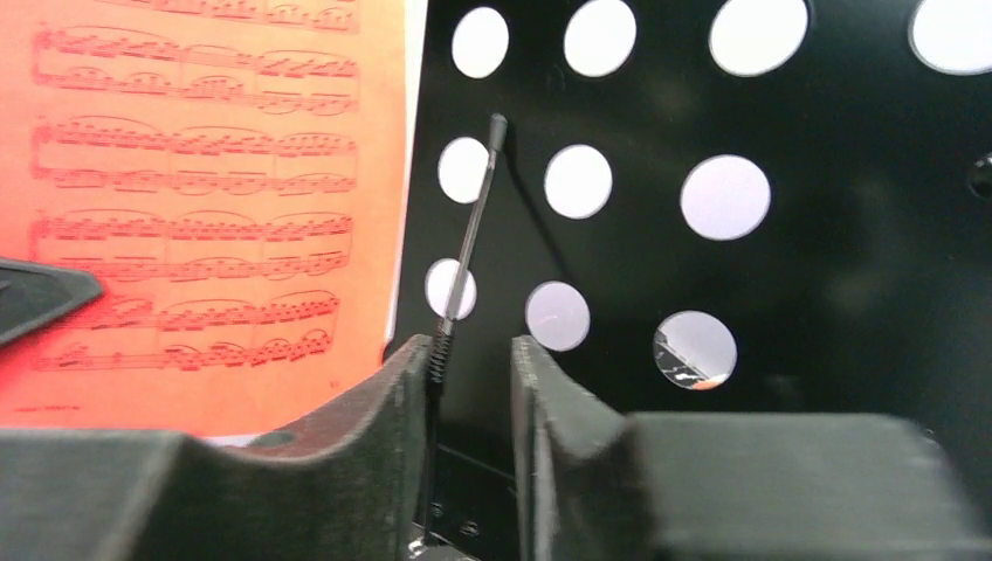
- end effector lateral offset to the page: 13.6 centimetres left
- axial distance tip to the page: 13.6 centimetres
